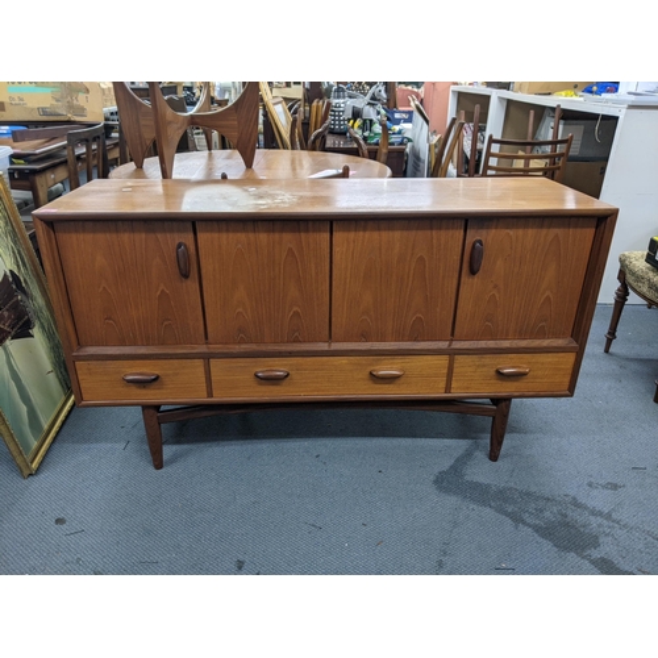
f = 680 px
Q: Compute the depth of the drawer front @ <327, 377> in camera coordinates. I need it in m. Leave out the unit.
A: 1.92
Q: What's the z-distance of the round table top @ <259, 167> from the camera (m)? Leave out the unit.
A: 2.71
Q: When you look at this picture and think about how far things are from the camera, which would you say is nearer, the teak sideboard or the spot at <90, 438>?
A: teak sideboard
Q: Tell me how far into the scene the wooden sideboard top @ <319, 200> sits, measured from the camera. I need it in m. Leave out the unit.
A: 1.80
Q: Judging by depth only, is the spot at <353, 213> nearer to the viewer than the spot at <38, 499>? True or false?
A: true
